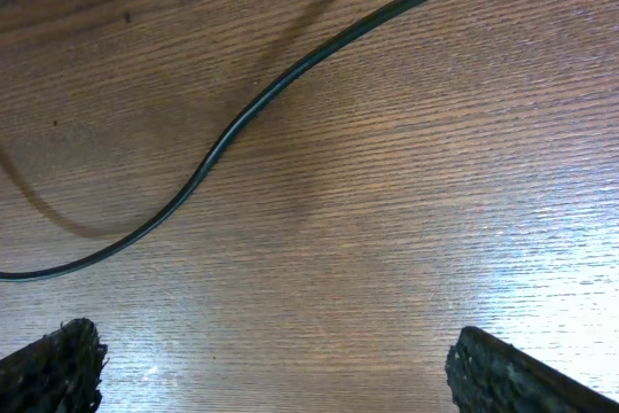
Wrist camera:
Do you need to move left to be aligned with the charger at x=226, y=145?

Yes.

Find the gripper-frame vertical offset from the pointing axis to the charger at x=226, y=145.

The gripper should go 3 centimeters up.

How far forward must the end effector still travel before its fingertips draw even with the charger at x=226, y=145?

Looks like 9 centimeters.

